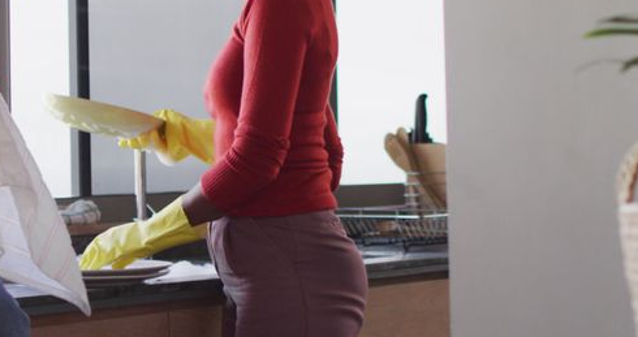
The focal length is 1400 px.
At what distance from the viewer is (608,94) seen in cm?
119

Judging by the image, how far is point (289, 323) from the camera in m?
2.07

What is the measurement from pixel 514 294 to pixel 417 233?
1684 millimetres

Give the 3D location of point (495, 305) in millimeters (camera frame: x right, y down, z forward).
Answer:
(160, 124, 1282)

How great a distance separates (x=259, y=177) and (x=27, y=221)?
34cm

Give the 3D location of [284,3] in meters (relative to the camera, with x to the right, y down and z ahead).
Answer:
(-0.05, -0.24, 2.04)

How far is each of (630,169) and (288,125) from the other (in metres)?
1.17

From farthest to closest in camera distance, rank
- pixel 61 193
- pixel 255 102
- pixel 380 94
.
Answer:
1. pixel 380 94
2. pixel 61 193
3. pixel 255 102

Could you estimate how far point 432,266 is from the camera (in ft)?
8.85

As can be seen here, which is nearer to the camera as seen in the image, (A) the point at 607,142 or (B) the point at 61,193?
(A) the point at 607,142

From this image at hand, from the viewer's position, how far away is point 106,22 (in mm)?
3119

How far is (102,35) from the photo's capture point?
3.11m

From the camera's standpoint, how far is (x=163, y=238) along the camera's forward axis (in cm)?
229

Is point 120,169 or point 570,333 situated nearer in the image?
point 570,333

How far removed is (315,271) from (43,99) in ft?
2.70

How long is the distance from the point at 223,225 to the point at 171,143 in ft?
1.54

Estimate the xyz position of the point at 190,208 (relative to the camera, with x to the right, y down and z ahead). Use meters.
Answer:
(-0.19, 0.06, 2.11)

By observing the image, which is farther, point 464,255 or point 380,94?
point 380,94

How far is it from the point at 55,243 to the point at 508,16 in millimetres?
977

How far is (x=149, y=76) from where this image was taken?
3.24m

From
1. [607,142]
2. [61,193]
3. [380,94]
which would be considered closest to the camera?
[607,142]

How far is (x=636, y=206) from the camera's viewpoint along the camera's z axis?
860 mm

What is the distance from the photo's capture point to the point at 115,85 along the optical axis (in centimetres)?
315
